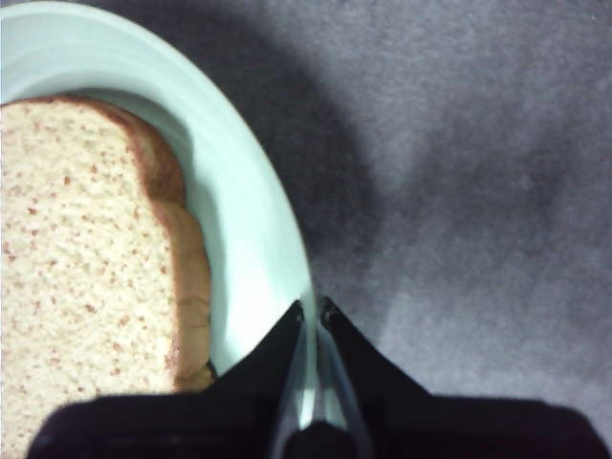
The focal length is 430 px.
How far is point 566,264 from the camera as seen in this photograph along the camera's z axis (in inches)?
4.98

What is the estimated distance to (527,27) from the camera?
119mm

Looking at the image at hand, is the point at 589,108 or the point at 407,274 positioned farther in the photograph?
the point at 407,274

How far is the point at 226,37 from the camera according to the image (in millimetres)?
143

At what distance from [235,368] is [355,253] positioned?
6.6 centimetres

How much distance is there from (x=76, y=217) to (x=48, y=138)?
29 mm

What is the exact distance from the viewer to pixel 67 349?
6.23 inches

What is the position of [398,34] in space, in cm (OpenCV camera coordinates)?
(2.5, -5.7, 12.8)

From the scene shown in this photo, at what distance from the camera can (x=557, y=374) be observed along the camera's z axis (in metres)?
0.133

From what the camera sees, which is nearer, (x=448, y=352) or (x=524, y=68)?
(x=524, y=68)

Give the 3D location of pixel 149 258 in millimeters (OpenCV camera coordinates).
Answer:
(-54, 10, 143)

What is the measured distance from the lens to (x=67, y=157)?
14.7cm

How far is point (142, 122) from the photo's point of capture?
0.147 m

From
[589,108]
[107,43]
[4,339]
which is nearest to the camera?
[589,108]

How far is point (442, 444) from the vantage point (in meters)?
0.054

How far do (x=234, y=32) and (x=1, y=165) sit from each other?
0.323 ft

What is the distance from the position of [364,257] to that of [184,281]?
0.060 metres
